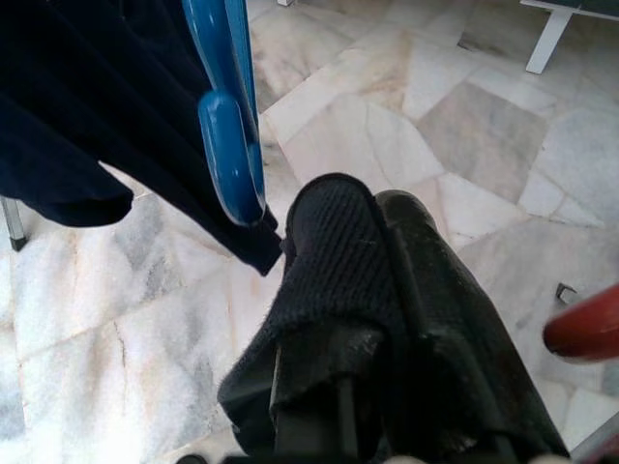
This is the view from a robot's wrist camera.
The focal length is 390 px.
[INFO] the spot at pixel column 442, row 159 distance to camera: 863 mm
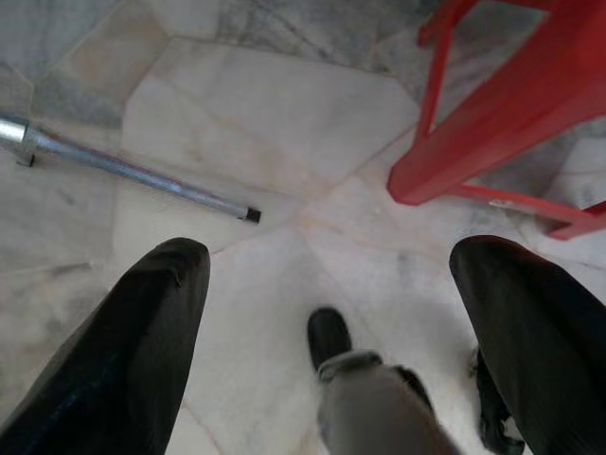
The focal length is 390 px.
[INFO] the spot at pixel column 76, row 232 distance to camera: 657 mm
